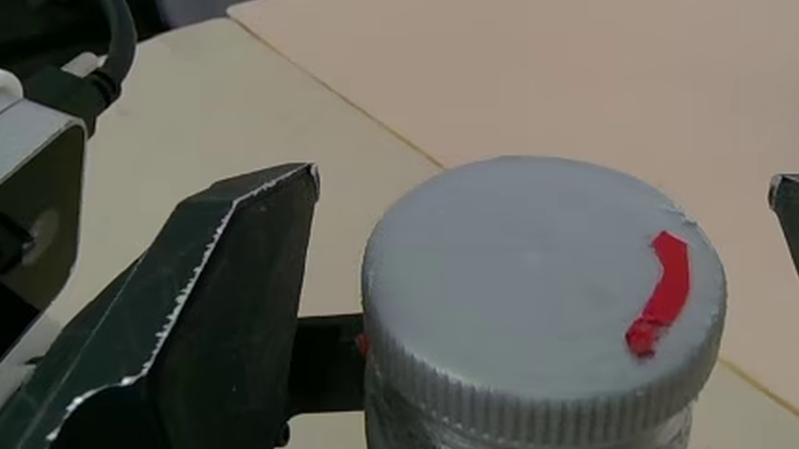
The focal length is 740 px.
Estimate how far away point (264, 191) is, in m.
0.080
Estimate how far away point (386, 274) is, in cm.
8.1
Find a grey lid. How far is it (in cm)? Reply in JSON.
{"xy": [509, 272], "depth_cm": 8.2}
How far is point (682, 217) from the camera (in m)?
0.090
